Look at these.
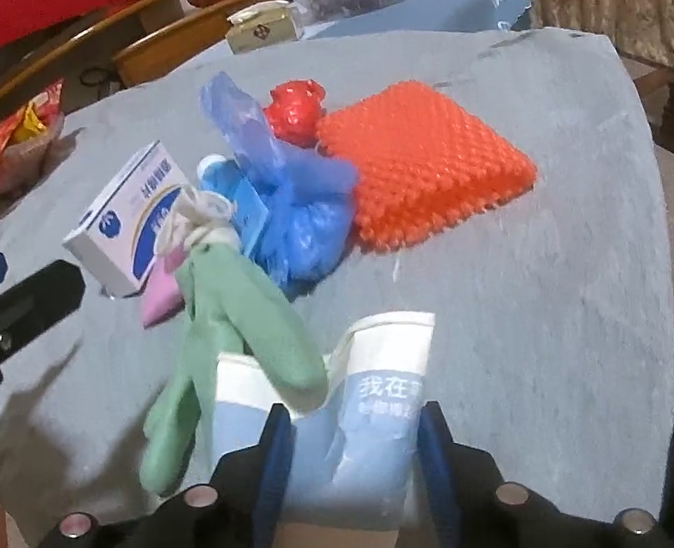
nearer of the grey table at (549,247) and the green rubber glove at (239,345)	The green rubber glove.
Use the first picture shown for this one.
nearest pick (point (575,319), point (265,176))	Point (575,319).
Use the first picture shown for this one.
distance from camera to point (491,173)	20.4 cm.
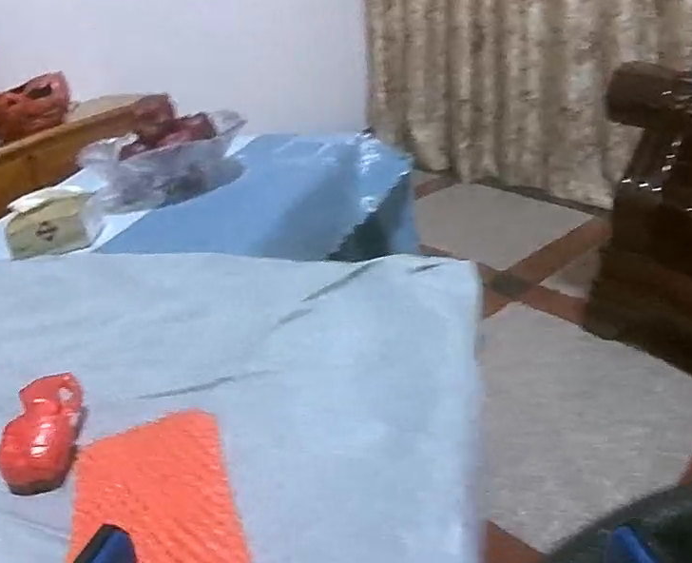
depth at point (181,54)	192.2 cm.
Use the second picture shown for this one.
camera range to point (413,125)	250.6 cm.
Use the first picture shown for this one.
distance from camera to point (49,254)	35.8 cm.
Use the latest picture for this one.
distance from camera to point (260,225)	69.3 cm.
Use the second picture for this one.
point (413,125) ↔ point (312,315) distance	218.6 cm.
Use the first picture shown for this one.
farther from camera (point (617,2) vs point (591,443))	Point (617,2).
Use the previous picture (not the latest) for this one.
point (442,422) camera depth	10.3 cm.
